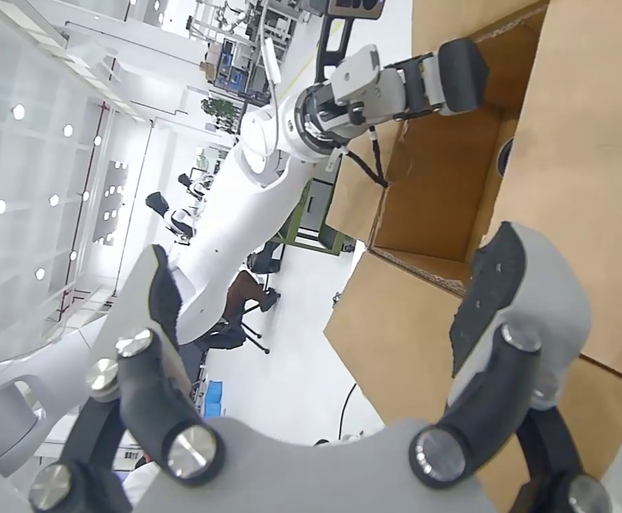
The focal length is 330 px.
sensor-to-spot at <329, 373> distance: 2226 mm.
the spot at <437, 2> depth from viewpoint: 308 mm.
farther target (the spot at <134, 425>, the spot at <144, 171>): The spot at <144, 171>.
camera depth of the spot at <342, 0>: 253 mm.
depth reading for the spot at <155, 414>: 68 mm.
d(the spot at <134, 425>, the spot at <155, 414>): 5 mm.
